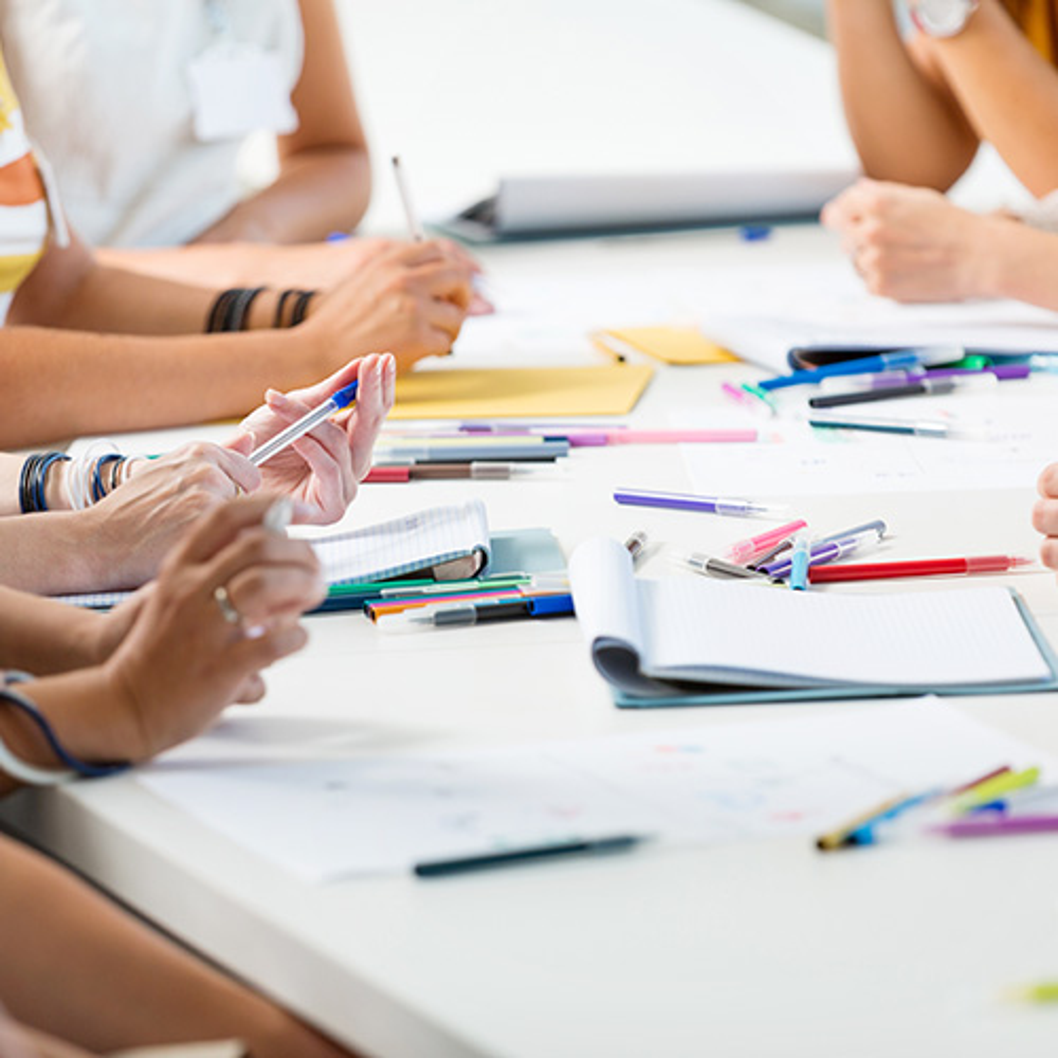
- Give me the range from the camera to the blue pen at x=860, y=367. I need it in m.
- 2.020 m.
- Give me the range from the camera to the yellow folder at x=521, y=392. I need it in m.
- 2.032 m.
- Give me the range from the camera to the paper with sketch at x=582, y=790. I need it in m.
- 1.283 m.
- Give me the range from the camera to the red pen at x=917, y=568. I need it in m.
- 1.572 m.
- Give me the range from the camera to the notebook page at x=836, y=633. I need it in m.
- 1.457 m.
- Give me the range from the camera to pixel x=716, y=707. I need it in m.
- 1.384 m.
